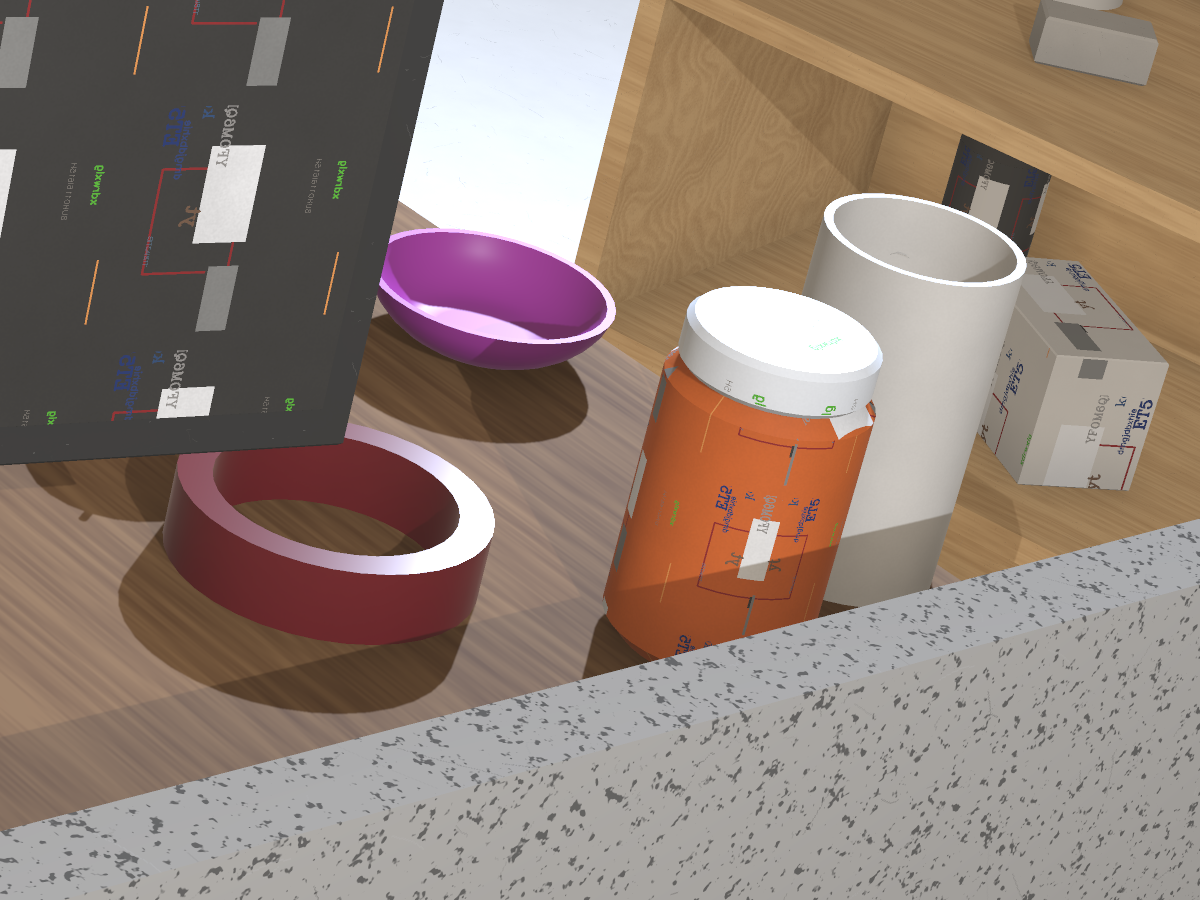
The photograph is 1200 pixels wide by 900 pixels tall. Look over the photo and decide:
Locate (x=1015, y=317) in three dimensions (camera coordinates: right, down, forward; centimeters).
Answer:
(22.0, -7.0, 227.0)

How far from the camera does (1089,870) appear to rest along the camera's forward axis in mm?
894

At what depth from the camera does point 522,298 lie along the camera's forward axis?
58.66 inches

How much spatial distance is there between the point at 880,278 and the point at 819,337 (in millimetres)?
51

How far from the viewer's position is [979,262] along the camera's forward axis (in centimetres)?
136.0

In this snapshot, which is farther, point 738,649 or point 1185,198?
point 1185,198

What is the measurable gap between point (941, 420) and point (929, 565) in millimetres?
58

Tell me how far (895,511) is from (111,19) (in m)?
0.40

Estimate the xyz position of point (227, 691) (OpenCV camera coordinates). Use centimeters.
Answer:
(-10.6, 6.9, 122.0)

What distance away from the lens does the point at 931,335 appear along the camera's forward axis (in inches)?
51.74

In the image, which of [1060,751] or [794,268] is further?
[794,268]

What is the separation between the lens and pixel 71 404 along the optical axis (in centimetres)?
107.9

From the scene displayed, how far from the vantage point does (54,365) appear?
107.0 cm

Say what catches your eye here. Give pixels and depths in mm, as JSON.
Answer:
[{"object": "jar", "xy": [743, 472], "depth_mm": 1252}, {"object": "bowl", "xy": [491, 298], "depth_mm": 1490}]

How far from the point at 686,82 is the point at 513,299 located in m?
0.83

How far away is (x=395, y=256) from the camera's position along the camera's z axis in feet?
4.83

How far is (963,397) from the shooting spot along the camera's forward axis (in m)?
1.33
